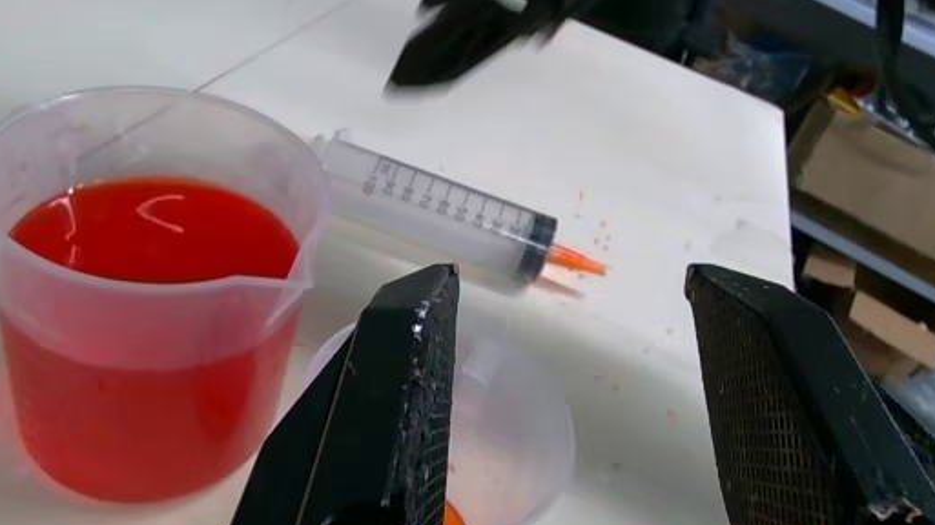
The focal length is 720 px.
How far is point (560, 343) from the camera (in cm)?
35.7
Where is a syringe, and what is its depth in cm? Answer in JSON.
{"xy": [467, 225], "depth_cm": 36.5}
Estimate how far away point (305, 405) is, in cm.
6.9
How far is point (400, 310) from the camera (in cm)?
7.9
